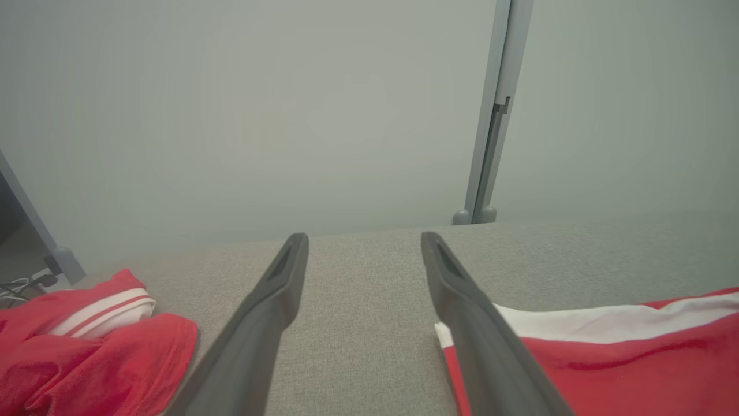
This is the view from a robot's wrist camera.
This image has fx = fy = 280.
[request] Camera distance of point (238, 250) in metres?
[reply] It's 0.375m away.
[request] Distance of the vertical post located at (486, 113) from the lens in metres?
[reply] Roughly 0.610m.
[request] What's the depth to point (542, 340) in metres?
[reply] It's roughly 0.206m from the lens.
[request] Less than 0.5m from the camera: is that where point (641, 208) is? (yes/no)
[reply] no
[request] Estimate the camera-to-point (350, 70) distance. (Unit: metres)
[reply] I'd say 0.535m.
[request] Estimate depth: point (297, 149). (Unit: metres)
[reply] 0.592m or so.
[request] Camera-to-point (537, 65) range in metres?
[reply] Around 0.573m.
